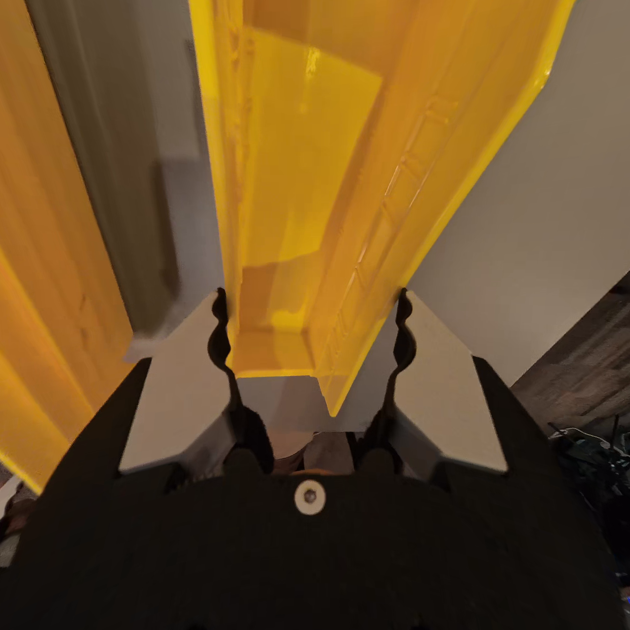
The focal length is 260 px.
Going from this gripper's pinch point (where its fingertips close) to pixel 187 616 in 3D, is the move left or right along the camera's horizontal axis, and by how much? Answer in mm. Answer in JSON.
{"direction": "left", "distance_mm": 17}

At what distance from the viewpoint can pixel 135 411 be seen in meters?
0.070

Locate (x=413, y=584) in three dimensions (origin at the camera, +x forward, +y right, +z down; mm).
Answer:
(40, 15, 41)

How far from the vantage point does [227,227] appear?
0.119 m

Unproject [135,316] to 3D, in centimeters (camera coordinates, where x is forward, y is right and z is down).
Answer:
(26.9, -18.3, 0.2)

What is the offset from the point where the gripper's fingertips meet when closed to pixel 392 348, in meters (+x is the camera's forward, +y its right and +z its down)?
(0.197, 0.103, 0.059)

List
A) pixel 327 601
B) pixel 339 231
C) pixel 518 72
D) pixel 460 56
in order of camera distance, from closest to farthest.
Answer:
pixel 327 601, pixel 518 72, pixel 460 56, pixel 339 231

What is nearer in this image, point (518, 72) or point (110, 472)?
point (110, 472)

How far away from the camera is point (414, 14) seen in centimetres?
14.9

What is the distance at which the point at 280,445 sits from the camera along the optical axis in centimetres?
53.2

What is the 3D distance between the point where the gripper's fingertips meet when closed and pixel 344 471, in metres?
0.908

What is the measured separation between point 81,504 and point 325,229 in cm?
22.3

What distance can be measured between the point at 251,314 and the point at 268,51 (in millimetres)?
200

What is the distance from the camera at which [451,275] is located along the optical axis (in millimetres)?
290

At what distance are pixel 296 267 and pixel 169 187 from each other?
4.71 inches

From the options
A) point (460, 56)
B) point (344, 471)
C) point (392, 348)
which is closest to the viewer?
point (460, 56)

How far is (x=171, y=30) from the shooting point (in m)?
0.155

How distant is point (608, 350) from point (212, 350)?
2.258m

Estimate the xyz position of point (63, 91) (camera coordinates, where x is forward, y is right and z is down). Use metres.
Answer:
(0.164, -0.156, -0.139)

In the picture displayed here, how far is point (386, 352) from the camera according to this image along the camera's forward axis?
0.353 metres

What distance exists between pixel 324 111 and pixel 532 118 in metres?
0.167

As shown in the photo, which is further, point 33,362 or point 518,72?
point 33,362

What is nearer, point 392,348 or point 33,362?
point 33,362

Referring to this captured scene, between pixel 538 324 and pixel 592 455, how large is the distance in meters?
3.025

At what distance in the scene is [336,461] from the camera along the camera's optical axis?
0.879 meters

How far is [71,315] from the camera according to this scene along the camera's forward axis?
170 millimetres

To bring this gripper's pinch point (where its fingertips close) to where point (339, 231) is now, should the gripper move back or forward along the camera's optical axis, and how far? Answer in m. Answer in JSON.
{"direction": "forward", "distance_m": 0.085}
